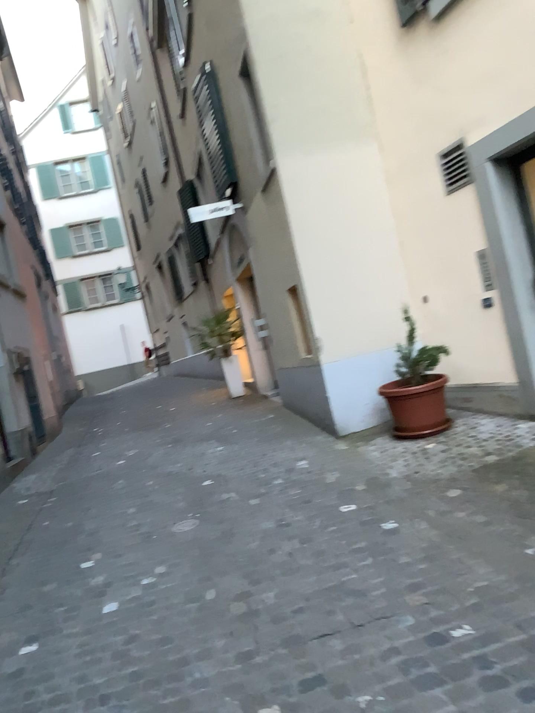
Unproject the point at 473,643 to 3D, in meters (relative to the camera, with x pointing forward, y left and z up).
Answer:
(2.19, -0.77, -1.09)

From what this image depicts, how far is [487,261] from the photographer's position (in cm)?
472

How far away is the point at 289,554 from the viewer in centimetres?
324

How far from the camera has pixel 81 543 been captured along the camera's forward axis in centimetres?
409

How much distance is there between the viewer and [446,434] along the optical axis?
4.77m

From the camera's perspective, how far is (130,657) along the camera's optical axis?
253cm

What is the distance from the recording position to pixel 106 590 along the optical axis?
3248mm

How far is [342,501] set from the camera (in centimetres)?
389

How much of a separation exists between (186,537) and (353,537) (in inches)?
44.4

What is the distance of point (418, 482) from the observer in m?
3.96

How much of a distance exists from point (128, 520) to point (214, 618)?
1.82 metres

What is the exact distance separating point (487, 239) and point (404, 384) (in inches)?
52.2

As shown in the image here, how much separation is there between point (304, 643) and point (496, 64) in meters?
4.10

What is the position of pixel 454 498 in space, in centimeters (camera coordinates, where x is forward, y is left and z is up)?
(355, -113, -90)

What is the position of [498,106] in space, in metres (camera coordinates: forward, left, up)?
(4.35, -1.71, 1.78)

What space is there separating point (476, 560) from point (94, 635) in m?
1.83

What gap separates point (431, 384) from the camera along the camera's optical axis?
4.89 metres
